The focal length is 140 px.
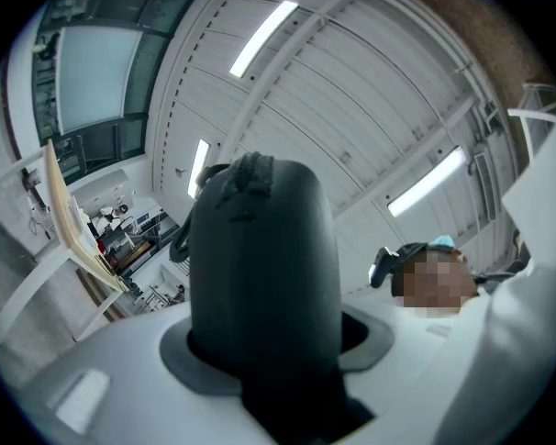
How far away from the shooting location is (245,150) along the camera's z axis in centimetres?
183.5

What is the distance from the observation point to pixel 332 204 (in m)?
1.974

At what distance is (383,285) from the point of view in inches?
95.95

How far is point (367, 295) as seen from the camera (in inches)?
99.05

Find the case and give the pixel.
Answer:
(258,248)

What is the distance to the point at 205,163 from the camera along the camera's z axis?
2067 mm
